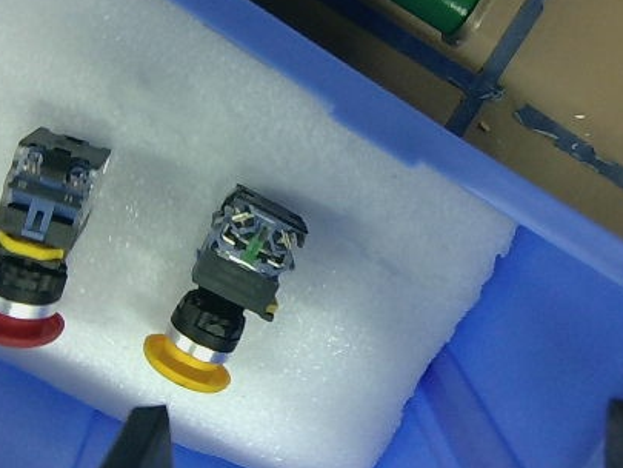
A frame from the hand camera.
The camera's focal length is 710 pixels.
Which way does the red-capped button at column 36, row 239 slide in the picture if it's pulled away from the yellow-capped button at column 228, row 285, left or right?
left

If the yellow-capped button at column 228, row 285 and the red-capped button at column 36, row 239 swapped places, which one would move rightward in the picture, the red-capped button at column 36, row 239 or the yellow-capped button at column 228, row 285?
the red-capped button

